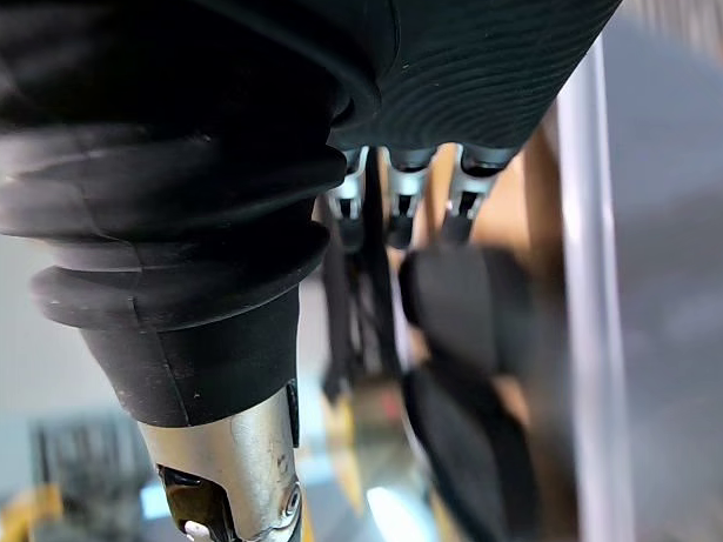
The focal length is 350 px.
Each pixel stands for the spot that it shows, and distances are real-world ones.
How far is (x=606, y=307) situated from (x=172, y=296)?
0.412 meters

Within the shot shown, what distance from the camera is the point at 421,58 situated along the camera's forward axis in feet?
0.218

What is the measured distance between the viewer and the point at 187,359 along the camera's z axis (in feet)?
0.194

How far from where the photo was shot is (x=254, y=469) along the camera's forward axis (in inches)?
2.84

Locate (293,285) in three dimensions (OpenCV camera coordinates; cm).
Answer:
(-1.3, 0.3, 6.6)

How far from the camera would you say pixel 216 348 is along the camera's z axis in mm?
61

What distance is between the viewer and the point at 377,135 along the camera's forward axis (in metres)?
0.090

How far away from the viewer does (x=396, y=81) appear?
7.1 cm

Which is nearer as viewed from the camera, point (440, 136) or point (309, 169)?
point (309, 169)

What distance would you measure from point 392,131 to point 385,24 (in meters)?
0.031

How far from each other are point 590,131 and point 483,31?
1.118ft

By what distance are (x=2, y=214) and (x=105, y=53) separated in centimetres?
3.0

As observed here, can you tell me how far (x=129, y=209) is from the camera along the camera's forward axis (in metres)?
0.046

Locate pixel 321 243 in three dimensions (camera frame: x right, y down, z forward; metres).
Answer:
(-0.008, -0.005, 0.072)

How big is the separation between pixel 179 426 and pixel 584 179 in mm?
378

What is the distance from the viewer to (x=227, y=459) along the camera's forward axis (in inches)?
2.71

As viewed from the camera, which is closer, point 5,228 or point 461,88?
point 5,228

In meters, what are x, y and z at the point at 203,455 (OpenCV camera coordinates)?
(-0.031, 0.036, 0.067)

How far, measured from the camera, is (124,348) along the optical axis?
0.189 ft

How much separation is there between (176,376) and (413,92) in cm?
7.2
